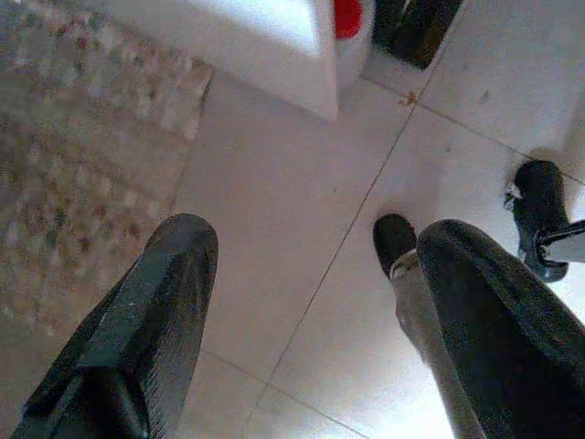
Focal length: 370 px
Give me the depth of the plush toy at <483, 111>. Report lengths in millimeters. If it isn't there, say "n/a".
n/a
i need the depth for the patterned rug at <74, 155>
Report lengths in millimeters. If it isn't there, say "n/a".
Approximately 673 millimeters.
depth of point <286, 254>
Report lengths in millimeters.
647 millimeters from the camera.
